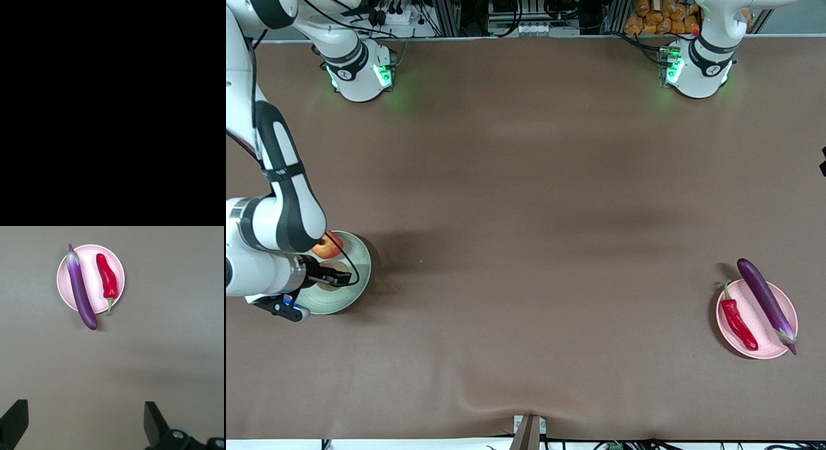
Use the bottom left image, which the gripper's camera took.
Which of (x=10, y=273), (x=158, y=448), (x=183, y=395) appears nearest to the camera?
(x=158, y=448)

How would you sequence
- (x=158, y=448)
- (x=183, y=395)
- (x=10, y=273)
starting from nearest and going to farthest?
(x=158, y=448), (x=10, y=273), (x=183, y=395)

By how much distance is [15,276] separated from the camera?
1.923ft

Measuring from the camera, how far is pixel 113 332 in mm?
617

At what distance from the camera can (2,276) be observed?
584 millimetres

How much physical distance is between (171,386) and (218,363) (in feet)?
0.527

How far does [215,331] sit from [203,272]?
0.604ft

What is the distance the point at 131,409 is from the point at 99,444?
16.1cm

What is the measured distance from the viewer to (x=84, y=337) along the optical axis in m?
0.614

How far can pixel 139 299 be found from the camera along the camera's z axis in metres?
0.611

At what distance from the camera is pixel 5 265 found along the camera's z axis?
0.582 meters

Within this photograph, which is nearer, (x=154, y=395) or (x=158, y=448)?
(x=158, y=448)

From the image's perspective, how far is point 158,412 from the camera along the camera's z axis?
13.3 centimetres

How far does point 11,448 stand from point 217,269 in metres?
0.682

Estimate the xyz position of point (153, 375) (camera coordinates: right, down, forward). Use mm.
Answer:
(131, 119, 636)

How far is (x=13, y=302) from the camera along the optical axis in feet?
1.947

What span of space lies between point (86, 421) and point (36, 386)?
7.95 inches

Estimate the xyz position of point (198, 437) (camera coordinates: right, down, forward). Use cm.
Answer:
(28.1, 32.4, 66.0)

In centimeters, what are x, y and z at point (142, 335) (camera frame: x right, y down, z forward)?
(9.5, -0.9, 62.2)

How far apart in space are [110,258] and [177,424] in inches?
22.23

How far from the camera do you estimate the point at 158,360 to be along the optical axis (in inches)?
24.87

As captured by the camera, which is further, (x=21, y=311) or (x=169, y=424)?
(x=169, y=424)
